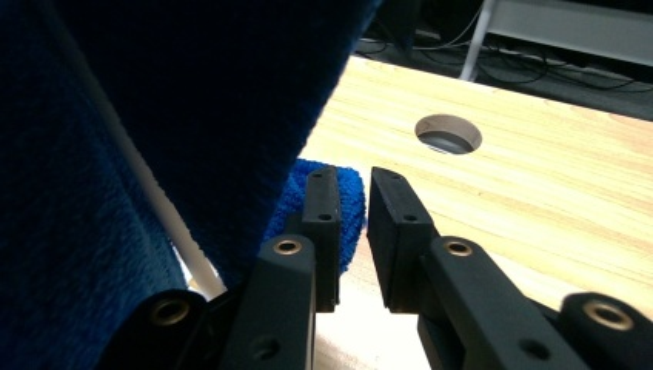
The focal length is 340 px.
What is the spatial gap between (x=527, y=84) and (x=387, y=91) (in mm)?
1498

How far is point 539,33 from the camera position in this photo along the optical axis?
47.81 inches

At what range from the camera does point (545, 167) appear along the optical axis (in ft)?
0.750

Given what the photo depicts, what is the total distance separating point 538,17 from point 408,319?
1.420 metres

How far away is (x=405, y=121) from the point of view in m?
0.268

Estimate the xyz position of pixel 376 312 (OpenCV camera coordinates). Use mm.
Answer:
(25, 62, 162)

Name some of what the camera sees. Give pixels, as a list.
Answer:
- blue cloth (191, 108)

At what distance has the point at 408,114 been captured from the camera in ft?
0.898

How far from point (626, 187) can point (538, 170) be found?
52mm

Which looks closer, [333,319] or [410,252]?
[410,252]

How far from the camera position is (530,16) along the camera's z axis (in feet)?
3.927

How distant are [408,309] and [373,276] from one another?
0.096 m

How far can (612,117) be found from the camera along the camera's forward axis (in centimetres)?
26.6

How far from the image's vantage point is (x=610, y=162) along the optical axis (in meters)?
0.230

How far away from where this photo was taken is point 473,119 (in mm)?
268

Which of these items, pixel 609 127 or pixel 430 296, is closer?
pixel 430 296

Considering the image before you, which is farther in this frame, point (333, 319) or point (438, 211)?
point (438, 211)

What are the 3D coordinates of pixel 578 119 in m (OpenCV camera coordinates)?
(0.202, -0.052, 0.266)
